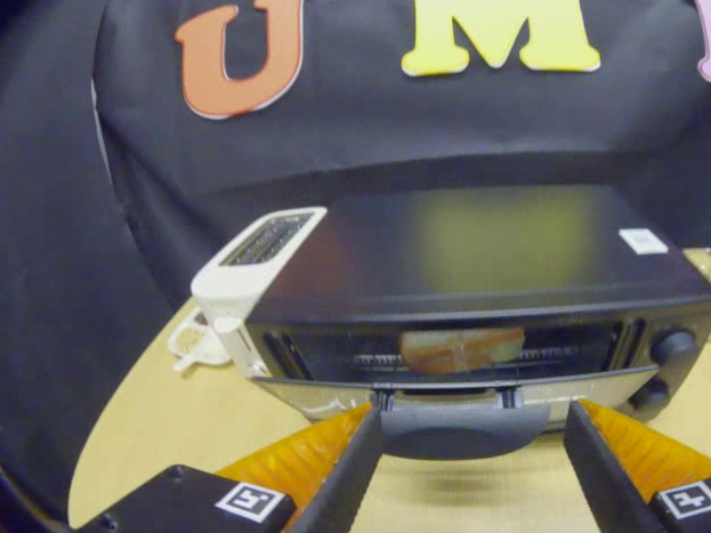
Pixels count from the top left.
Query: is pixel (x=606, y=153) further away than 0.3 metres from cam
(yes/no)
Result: yes
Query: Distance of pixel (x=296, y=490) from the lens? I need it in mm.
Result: 89
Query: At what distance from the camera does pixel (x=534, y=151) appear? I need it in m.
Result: 0.587
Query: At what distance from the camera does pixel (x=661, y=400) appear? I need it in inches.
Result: 7.8
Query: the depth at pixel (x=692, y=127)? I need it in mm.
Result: 461
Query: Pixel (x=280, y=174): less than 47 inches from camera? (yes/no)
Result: yes
